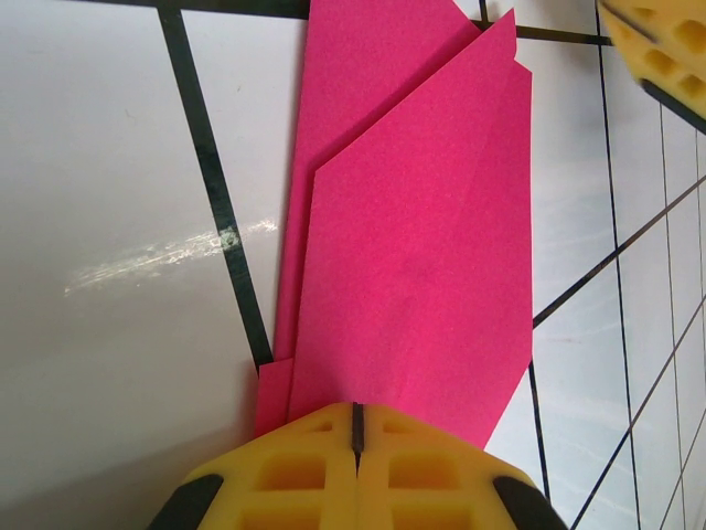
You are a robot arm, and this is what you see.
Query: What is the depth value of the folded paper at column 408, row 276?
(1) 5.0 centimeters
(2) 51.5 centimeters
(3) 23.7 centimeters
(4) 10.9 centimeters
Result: 4
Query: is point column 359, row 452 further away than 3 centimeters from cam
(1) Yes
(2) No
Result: 1
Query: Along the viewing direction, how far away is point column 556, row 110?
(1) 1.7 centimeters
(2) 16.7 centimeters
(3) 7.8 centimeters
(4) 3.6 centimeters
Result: 2
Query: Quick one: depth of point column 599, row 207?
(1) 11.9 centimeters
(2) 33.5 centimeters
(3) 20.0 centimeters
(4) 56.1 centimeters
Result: 3
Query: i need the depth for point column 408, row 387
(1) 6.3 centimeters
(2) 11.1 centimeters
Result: 2
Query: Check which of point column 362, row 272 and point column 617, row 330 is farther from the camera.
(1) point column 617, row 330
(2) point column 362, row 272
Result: 1
